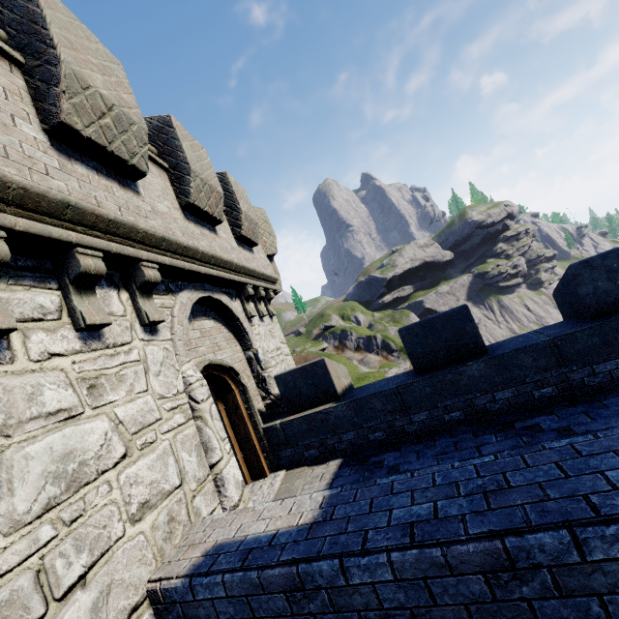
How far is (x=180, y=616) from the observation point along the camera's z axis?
9.29 ft

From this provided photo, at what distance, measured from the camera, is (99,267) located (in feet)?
11.6

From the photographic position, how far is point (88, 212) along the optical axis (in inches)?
138

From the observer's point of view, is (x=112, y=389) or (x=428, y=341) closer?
(x=112, y=389)

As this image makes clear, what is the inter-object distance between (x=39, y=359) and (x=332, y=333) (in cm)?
6152

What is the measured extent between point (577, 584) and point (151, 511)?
3660 millimetres

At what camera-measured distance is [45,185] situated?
3117 mm

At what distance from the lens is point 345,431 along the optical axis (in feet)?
21.0

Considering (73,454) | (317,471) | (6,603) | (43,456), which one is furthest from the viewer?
(317,471)

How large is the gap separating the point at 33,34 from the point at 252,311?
238 inches

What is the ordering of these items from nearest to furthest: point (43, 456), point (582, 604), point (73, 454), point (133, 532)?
1. point (582, 604)
2. point (43, 456)
3. point (73, 454)
4. point (133, 532)

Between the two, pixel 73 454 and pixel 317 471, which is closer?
pixel 73 454

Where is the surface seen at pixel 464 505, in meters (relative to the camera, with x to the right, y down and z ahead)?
(1.16, 1.46, 2.31)

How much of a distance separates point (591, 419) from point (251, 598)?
16.2 ft

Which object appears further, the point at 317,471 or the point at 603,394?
the point at 317,471

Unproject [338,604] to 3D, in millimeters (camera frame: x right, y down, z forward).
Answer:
(220, 2193, 2305)

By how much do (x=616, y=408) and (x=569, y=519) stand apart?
3.75m

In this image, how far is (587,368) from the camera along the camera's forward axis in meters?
4.99

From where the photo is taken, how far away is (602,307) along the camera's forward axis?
16.7ft

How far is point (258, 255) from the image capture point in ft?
33.2

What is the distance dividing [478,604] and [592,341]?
15.5 feet

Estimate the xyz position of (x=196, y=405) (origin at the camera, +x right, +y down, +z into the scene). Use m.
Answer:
(-1.68, 1.44, 4.62)

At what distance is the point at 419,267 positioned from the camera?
248 ft
